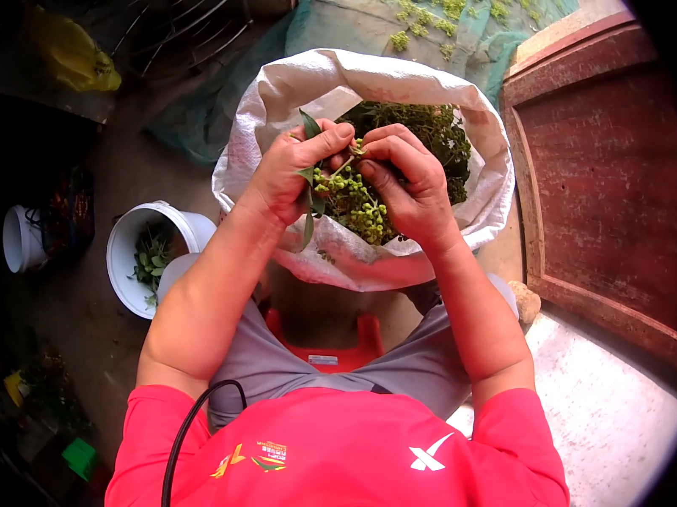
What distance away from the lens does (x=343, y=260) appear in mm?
343

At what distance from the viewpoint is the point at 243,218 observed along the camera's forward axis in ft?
0.737

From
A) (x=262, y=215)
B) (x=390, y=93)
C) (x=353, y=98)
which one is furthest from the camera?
(x=353, y=98)

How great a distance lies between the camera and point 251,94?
241 mm

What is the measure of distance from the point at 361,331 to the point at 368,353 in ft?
0.378

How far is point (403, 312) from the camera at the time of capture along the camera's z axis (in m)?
0.801

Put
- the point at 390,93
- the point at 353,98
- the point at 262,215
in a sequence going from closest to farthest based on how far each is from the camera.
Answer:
the point at 262,215 → the point at 390,93 → the point at 353,98

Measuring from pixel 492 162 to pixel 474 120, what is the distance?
6.3 centimetres

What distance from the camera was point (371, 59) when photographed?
244 millimetres

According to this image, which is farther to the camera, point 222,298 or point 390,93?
point 390,93

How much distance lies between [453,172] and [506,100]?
1.812 feet

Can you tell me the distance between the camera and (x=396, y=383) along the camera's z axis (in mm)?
383

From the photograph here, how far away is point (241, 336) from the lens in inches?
12.65

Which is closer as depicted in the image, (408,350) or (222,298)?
(222,298)

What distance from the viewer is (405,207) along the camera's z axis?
9.10 inches

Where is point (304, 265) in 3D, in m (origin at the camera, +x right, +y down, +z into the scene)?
(-0.042, 0.015, 0.323)

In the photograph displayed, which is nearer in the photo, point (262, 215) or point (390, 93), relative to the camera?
point (262, 215)

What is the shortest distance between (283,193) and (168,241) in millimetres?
463

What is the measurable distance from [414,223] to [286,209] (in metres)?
0.121

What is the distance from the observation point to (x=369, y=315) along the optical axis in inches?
29.95

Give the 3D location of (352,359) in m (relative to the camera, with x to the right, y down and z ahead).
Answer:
(0.034, 0.236, 0.544)

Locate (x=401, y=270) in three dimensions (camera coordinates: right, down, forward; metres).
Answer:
(0.082, 0.022, 0.331)

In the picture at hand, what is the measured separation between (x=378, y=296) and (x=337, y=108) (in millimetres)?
569
